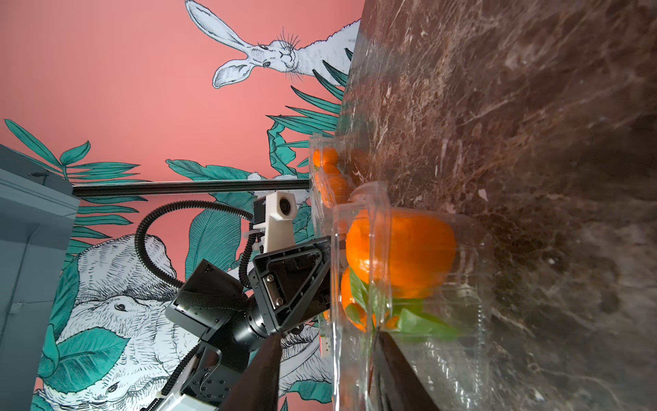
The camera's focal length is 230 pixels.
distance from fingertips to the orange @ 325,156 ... 44.7 cm
